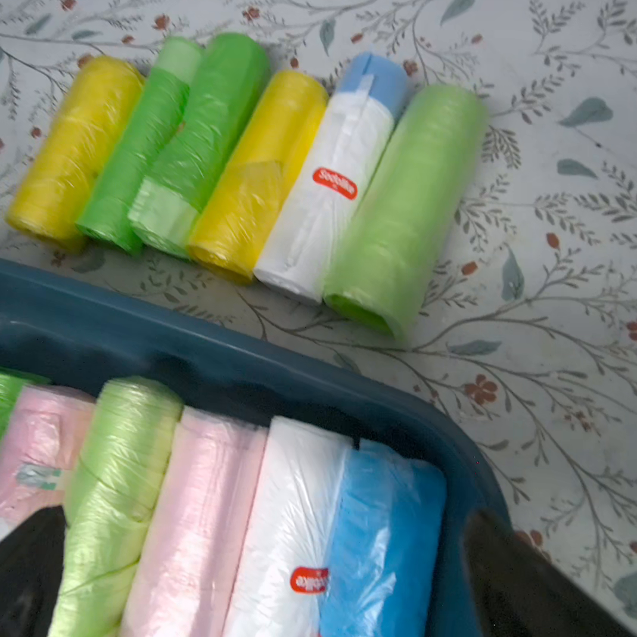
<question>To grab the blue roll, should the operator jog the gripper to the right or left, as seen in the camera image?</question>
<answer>right</answer>
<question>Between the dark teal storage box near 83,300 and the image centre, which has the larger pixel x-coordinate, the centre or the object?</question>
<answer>the centre</answer>
